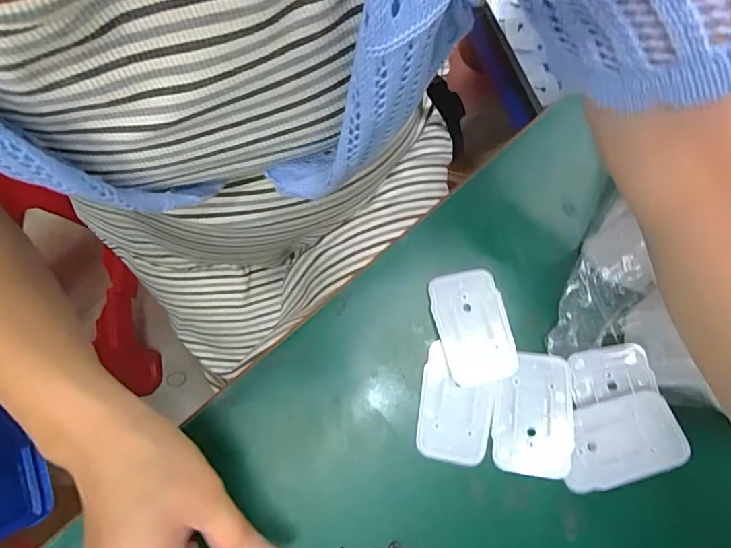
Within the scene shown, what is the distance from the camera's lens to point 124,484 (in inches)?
8.11

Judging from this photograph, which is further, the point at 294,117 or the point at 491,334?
the point at 491,334

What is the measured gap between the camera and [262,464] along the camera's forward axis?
0.893 feet

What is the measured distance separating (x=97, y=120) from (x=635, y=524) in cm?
36.5

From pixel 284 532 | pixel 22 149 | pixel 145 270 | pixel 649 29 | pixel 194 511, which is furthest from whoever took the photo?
pixel 145 270

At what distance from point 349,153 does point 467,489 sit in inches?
8.15

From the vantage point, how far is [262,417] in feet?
0.92

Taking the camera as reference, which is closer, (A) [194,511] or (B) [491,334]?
(A) [194,511]

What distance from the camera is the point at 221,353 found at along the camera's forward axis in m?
0.49

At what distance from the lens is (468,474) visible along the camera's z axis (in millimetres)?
276

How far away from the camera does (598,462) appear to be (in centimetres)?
26.9

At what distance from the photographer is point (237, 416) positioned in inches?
10.96

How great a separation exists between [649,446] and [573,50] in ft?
0.71

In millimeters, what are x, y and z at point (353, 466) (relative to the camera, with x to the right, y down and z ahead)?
(-7, 116, 273)

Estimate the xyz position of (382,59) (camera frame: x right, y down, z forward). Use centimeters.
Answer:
(0.7, -8.5, 18.0)

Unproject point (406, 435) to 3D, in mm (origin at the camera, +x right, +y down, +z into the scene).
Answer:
(25, 98, 278)

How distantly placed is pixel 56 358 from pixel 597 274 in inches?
11.83

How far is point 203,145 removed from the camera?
0.23 meters

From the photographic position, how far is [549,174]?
32.3 centimetres

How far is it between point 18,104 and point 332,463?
23.5cm

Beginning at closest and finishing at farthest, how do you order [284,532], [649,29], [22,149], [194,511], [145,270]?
[649,29], [22,149], [194,511], [284,532], [145,270]

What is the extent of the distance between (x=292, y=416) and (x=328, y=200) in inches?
6.49
